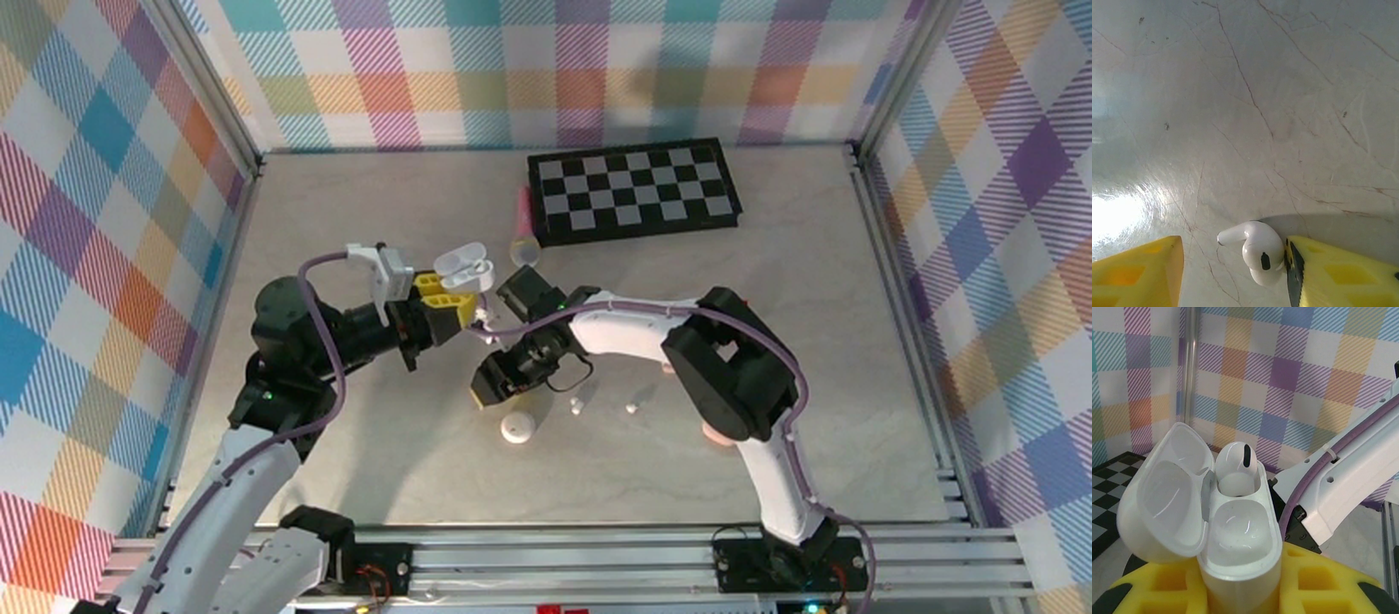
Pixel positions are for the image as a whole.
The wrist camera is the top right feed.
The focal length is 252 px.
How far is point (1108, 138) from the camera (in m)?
0.171
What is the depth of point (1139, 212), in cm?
15.7
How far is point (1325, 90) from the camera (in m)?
0.081
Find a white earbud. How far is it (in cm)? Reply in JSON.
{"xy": [1259, 253], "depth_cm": 8.9}
